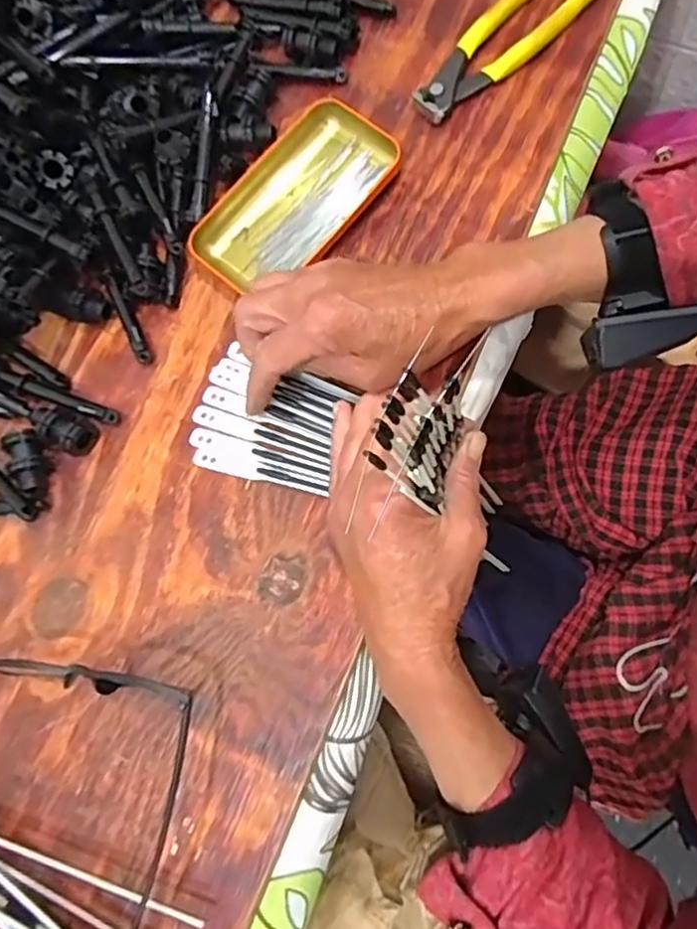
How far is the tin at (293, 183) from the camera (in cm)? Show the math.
Edges: (370, 120), (221, 281)
Physical size ≈ 14.6 cm
Size in the image = sqrt((370 - 221)^2 + (281 - 120)^2) = 219 px
Focal length ≈ 630 px
Depth = focal length * physical size / size in the image = 630 * 14.6 / 219 = 42.0 cm
